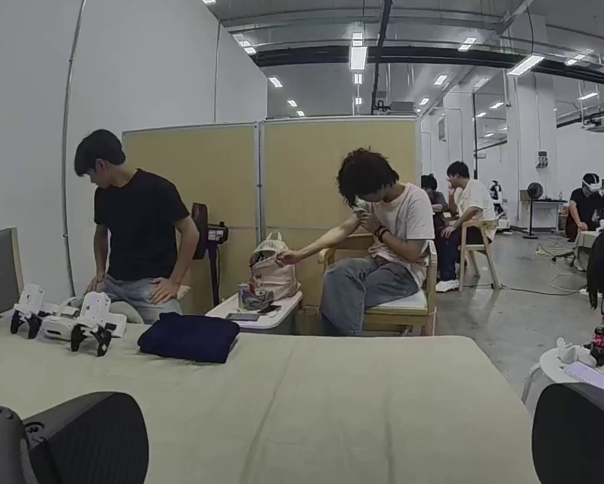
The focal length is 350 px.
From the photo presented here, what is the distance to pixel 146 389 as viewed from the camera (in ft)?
2.669

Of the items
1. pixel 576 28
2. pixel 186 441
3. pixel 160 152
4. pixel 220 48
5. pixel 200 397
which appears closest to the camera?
pixel 186 441

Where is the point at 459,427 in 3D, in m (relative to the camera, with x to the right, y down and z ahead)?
(0.324, 0.400, 0.620)

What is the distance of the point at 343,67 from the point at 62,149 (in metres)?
6.149

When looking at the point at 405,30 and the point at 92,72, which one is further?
the point at 405,30

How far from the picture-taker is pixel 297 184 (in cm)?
213.8

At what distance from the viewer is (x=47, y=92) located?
4.909ft

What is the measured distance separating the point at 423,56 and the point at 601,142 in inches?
176.78

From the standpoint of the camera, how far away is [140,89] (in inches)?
94.26

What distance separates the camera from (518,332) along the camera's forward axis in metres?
2.060

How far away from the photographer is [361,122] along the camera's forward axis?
6.499ft

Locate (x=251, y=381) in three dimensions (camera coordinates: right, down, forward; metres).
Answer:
(-0.138, 0.371, 0.875)

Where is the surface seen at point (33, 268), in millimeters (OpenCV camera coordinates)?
(-1453, 155, 1517)

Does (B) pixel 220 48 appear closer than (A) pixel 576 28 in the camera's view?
Yes

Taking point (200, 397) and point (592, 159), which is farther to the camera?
point (592, 159)

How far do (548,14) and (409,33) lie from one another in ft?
10.050

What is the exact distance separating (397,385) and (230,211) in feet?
5.378

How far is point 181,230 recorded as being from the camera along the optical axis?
1.576 metres

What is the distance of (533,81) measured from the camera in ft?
19.373

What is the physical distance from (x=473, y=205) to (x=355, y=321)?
7.088ft

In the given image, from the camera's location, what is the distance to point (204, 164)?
2173mm

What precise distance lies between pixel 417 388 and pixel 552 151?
7716 millimetres

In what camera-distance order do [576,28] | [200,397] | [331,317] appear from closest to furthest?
[200,397] < [331,317] < [576,28]
